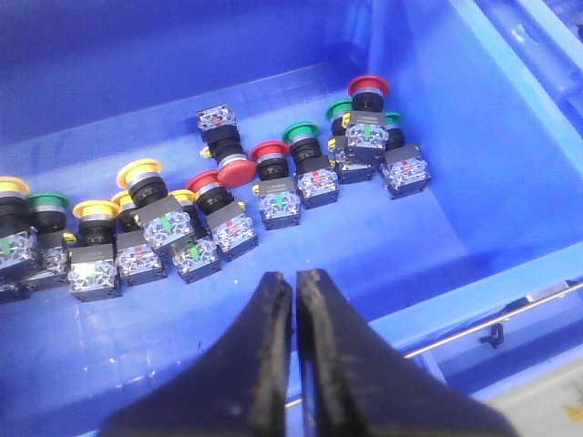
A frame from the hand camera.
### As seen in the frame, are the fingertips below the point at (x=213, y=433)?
No.

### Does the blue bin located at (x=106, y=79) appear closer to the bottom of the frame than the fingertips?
No.

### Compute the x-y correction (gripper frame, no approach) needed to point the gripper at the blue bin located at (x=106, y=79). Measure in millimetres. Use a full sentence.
To center the blue bin located at (x=106, y=79) on the tool axis, the gripper moves 165 millimetres to the left and 30 millimetres up.

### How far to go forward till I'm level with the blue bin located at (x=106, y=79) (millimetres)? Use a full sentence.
Measured along the approach axis, the fingertips are short of the blue bin located at (x=106, y=79) by 330 millimetres.

